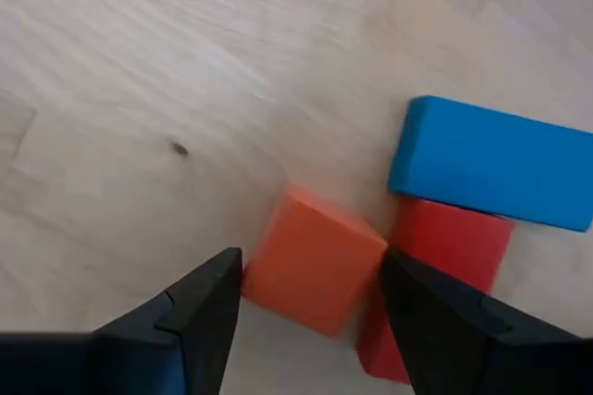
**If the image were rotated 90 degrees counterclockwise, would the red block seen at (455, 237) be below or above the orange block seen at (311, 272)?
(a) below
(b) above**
b

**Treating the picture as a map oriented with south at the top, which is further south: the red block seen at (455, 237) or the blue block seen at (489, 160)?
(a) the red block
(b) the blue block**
b

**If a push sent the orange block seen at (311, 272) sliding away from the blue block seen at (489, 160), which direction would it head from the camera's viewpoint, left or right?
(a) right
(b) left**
b

